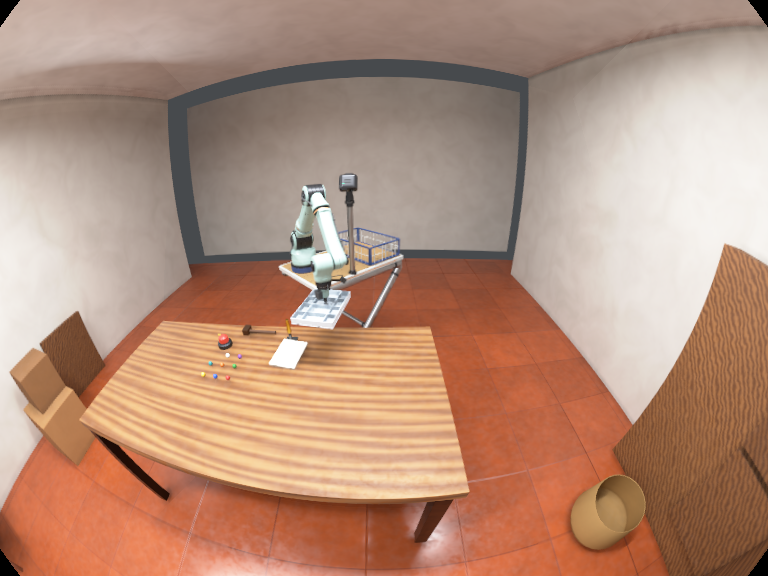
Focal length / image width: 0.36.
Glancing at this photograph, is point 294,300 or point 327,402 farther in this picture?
point 294,300

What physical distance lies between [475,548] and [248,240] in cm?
536.9

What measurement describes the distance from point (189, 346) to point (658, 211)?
316.8 centimetres

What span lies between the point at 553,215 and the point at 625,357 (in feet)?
5.92

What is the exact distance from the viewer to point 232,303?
125.80 inches

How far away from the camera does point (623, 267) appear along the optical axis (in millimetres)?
1722

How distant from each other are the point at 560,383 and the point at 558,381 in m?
0.03

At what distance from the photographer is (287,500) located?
120.5 centimetres

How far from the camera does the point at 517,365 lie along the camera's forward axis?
223.0cm

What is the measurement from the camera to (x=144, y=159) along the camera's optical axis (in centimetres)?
250.6

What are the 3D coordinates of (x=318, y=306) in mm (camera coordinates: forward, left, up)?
(1183, 283, -80)

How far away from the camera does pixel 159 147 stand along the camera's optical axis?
2751 millimetres

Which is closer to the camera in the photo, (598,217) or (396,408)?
(396,408)

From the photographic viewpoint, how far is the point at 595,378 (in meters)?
1.96

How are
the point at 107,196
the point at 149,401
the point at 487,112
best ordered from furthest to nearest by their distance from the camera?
1. the point at 487,112
2. the point at 107,196
3. the point at 149,401

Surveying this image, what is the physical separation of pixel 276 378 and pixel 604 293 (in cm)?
262.3

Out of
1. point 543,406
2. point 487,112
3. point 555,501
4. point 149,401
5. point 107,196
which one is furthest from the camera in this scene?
point 487,112

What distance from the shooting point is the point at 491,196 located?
4.49 m

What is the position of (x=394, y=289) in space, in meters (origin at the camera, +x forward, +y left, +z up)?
(3.548, -0.133, -0.019)

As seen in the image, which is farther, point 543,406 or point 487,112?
point 487,112

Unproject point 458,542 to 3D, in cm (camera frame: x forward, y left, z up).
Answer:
(98.8, -38.6, -132.0)

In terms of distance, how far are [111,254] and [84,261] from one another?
438mm

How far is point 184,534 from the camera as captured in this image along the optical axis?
83.9cm
